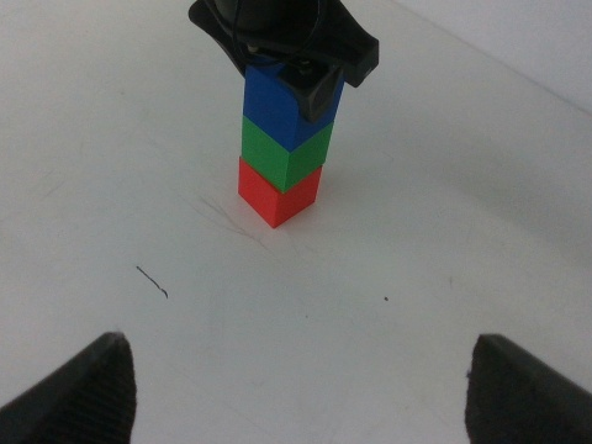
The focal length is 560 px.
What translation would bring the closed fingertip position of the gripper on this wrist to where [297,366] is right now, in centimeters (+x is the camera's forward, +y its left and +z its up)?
(29.6, 0.0, -7.5)

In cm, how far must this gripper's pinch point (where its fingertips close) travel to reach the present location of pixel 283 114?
28.0

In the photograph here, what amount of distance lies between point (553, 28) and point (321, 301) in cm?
40.0

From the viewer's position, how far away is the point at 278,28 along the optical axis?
1.018 ft

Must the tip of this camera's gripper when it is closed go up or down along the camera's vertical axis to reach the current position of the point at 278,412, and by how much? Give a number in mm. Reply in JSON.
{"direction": "down", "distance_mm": 102}

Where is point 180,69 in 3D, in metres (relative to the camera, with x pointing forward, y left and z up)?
(0.585, 0.122, 0.161)

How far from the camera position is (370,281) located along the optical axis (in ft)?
1.528

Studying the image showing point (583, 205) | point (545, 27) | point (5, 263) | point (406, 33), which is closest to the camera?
point (5, 263)

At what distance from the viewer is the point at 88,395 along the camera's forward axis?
89mm

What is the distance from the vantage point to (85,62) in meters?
0.574

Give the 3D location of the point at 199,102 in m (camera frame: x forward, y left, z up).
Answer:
(0.560, 0.098, 0.120)

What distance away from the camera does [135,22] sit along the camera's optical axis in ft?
2.040

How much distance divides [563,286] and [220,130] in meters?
0.338

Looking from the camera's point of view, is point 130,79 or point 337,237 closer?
point 337,237

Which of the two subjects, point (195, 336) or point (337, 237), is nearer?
point (195, 336)

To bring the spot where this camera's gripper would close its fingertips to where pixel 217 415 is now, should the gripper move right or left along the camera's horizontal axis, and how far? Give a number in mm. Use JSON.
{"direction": "left", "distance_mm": 55}

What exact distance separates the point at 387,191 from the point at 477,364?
1.366ft

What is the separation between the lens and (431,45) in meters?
0.665

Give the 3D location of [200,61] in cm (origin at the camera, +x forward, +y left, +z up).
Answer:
(59.7, 10.3, 17.3)

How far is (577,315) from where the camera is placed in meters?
0.473

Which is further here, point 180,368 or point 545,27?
point 545,27

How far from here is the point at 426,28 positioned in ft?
2.241

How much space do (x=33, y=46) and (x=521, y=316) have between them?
0.541 m

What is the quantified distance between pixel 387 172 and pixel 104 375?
46.6cm

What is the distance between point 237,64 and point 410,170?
232 millimetres

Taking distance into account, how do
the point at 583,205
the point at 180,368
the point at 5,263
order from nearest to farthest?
the point at 180,368 < the point at 5,263 < the point at 583,205

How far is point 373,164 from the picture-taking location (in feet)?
1.779
